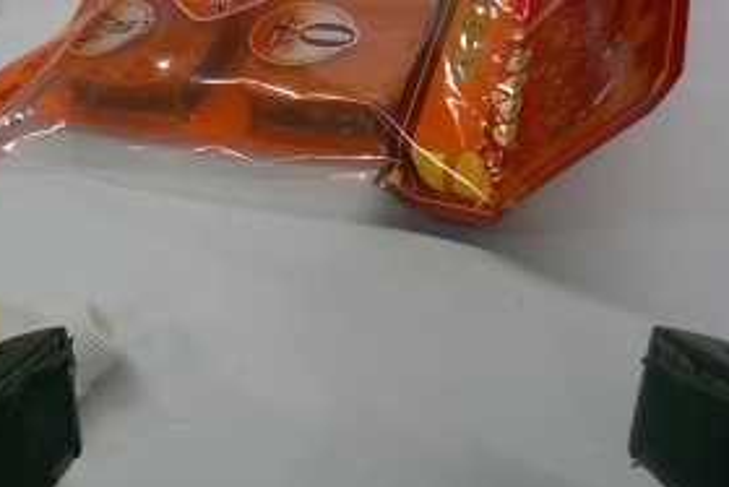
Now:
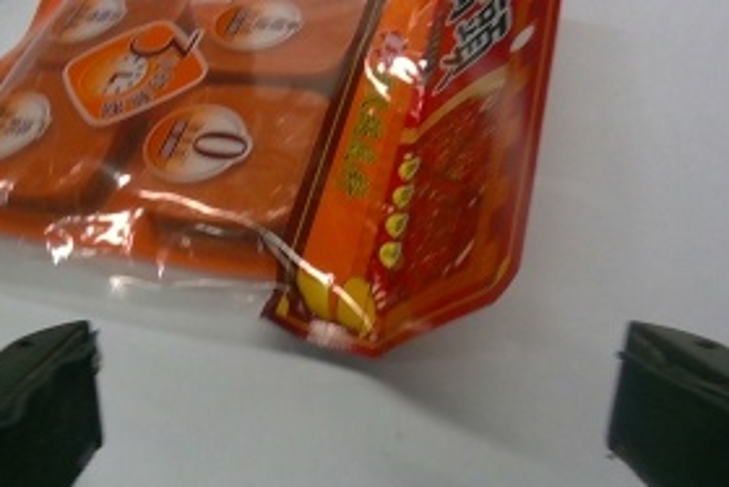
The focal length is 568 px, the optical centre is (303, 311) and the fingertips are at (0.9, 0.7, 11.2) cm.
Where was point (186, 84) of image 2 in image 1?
out of view
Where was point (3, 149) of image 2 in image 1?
[108, 45]
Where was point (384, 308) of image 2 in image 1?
[499, 181]
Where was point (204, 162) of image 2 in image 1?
[311, 49]
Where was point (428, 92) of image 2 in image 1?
out of view
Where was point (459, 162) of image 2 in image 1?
[583, 32]
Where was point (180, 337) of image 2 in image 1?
[285, 213]
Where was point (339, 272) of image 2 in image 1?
[452, 150]
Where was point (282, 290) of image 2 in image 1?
[394, 163]
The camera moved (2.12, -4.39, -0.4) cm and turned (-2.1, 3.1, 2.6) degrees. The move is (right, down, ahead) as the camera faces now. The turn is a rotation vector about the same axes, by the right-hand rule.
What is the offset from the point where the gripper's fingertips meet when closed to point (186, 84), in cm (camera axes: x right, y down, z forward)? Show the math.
In image 1: out of view, so can't triangulate
Estimated depth ~ 20.8 cm
Right of the camera = (x - centre x) * depth / focal length = (186 - 303) * 20.8 / 568 = -4.3 cm
Down from the camera = (y - centre y) * depth / focal length = (84 - 311) * 20.8 / 568 = -8.3 cm
Offset = (right, down, depth) - fingertips = (-4.3, -8.3, 20.8) - (0.9, 0.7, 11.2) = (-5.2, -9.0, 9.6) cm
Would the fingertips close on that exact spot? no
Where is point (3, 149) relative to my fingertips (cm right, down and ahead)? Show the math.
In image 1: (108, 45)
Lens distortion: small
Corrected for the turn = (108, 45) rotated by (2.1, -3.1, -2.6) degrees = (56, 23)
Parallax in y = 23 - 149 = -126 px
Pixels from centre = 23 - 311 = -288 px
Depth = (focal length * move down - pixels from centre * move ahead) / parallax = (568 * (-4.39) - (-288) * (-0.4)) / (-126) = (-2493.52 - 115.2) / (-126) = -2608.72 / (-126) = 20.7 cm
Right of the camera = (x - centre x) * depth / focal length = (3 - 303) * 20.7 / 568 = -10.9 cm
Down from the camera = (y - centre y) * depth / focal length = (149 - 311) * 20.7 / 568 = -5.9 cm
Offset = (right, down, depth) - fingertips = (-10.9, -5.9, 20.7) - (0.9, 0.7, 11.2) = (-11.8, -6.6, 9.5) cm
Would the fingertips close on that exact spot? no
